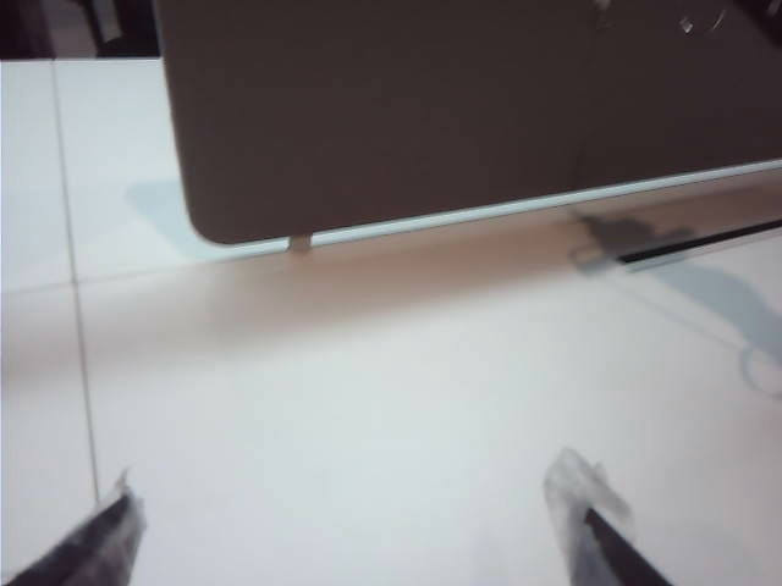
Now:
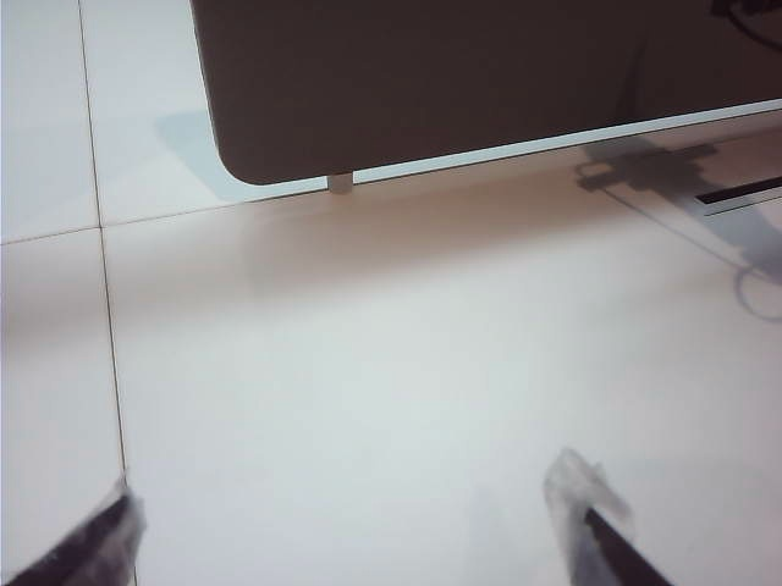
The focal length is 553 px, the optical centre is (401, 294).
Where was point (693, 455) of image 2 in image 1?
[607, 476]
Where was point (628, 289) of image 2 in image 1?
[554, 336]
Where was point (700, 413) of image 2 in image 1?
[614, 440]
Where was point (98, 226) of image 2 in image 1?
[73, 282]
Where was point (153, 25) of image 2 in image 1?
[126, 102]
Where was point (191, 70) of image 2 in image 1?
[162, 143]
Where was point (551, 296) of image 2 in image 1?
[488, 342]
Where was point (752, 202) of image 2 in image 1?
[662, 262]
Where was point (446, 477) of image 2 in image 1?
[392, 499]
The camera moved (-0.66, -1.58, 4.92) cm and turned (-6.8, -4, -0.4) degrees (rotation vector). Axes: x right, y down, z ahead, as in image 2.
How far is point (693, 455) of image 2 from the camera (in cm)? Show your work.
Same point in image 1: (607, 476)
Lens distortion: small
Without the rotation = (607, 476) rotated by (6.8, 4, 0.4) degrees = (644, 411)
Parallax in x = 644 - 693 = -49 px
Pixels from centre = 644 - 401 = 243 px
Depth = (focal length · move right - pixels from centre · move ahead) / parallax = (553 · (-0.66) - 243 · 4.92) / (-49) = (-364.98 - 1195.56) / (-49) = -1560.54 / (-49) = 31.8 cm
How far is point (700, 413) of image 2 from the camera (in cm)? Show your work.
Same point in image 1: (614, 440)
Lens distortion: small
Without the rotation = (614, 440) rotated by (6.8, 4, 0.4) degrees = (653, 376)
Parallax in x = 653 - 700 = -47 px
Pixels from centre = 653 - 401 = 252 px
Depth = (focal length · move right - pixels from centre · move ahead) / parallax = (553 · (-0.66) - 252 · 4.92) / (-47) = (-364.98 - 1239.84) / (-47) = -1604.82 / (-47) = 34.1 cm
